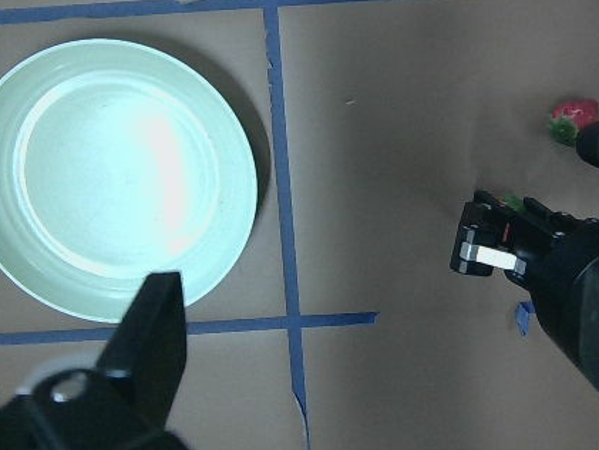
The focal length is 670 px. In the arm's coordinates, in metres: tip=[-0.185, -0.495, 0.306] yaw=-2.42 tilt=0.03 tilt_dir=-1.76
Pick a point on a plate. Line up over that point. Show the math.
Plate: pixel (110, 171)
Where the gripper would land: (351, 99)
Offset right in the picture ≈ -0.170 m
Offset up in the picture ≈ -0.046 m
Picture right, in the arm's axes = (cos(yaw), sin(yaw)) = (cos(-2.42), sin(-2.42)) = (-0.751, -0.661)
Picture up, in the arm's axes = (-sin(yaw), cos(yaw)) = (0.661, -0.751)
Move = offset right · picture right + offset up · picture up = -0.170 · (-0.751, -0.661) + (-0.046) · (0.661, -0.751) = (0.097, 0.147) m
Goal = tip + move = (-0.185, -0.495) + (0.097, 0.147) = (-0.088, -0.348) m
Distance to move = √(0.097² + 0.147²) = 0.176 m
Lined up already (within 0.02 m)? 0.176 ≥ 0.02, so no
